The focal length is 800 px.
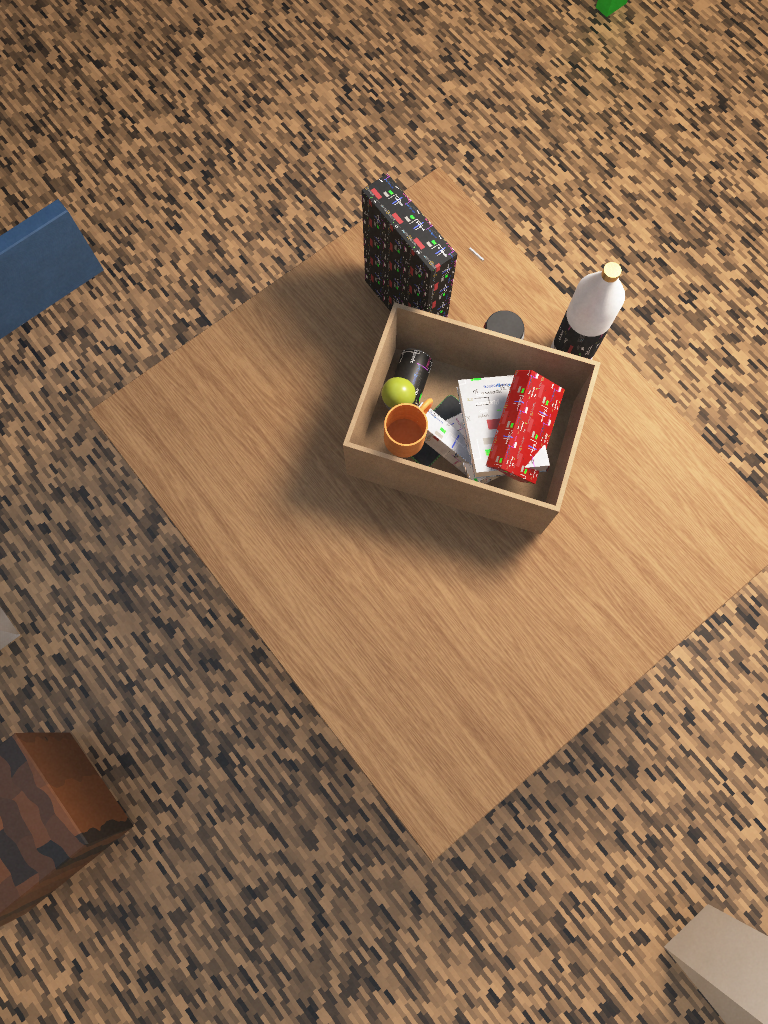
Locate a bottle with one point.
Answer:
(591, 312)

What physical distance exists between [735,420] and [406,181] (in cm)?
134.7

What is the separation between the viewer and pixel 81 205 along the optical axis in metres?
2.70

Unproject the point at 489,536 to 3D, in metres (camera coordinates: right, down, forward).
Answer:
(0.206, 0.048, 1.558)

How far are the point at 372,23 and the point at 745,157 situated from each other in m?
1.41

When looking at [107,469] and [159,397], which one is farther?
[107,469]

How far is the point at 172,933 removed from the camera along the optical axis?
6.940 ft

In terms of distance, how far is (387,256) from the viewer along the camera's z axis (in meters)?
1.50

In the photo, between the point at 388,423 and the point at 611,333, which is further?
the point at 611,333

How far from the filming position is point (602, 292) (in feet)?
4.57

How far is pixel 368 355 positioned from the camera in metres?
1.66

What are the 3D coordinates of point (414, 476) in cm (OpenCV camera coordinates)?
(5.6, -6.5, 146.7)

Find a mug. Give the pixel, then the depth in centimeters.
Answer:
[406,428], 149.9 centimeters

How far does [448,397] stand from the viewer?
1.62 meters

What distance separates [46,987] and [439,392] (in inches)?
72.57

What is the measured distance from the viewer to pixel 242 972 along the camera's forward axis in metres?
2.09

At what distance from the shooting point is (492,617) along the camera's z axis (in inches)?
59.69

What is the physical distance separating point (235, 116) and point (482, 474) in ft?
6.57

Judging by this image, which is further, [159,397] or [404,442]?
[159,397]
